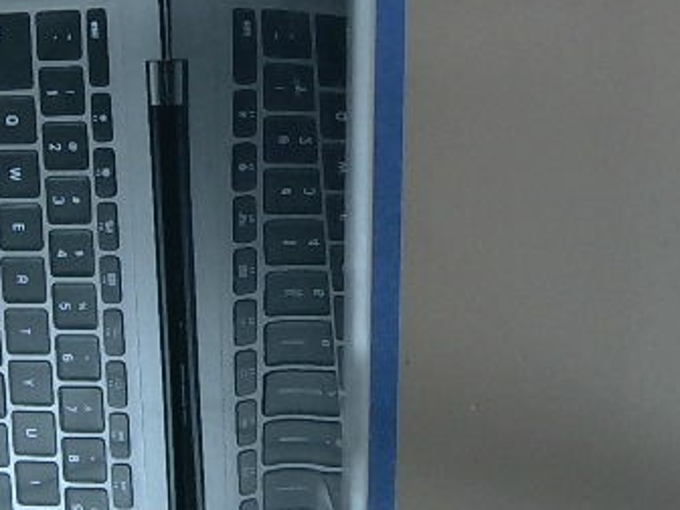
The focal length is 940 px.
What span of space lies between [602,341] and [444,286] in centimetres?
5.6

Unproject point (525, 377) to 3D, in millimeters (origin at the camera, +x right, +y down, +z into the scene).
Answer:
(64, 42, 334)

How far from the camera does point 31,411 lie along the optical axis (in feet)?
1.113

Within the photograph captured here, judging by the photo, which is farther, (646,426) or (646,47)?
(646,426)

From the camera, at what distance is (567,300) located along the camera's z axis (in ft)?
1.077

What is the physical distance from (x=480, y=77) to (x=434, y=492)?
5.79 inches

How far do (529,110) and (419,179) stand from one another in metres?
0.043

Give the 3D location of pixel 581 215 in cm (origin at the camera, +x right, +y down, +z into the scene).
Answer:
(8.1, -1.4, 32.3)

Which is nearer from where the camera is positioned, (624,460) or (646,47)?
(646,47)

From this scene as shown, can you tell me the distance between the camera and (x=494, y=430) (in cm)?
33.8

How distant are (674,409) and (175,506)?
0.579 feet

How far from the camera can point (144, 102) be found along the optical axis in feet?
1.041

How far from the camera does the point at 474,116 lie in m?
0.319

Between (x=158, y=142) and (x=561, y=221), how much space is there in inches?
5.50

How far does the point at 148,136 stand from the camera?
1.047ft

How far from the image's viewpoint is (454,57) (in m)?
0.316

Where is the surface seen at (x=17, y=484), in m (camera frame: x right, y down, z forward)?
(-0.119, 0.085, 0.344)

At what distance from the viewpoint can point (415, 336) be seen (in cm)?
33.4

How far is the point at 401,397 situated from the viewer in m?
0.339

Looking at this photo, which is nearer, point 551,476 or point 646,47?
point 646,47

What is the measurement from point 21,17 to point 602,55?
0.648 ft
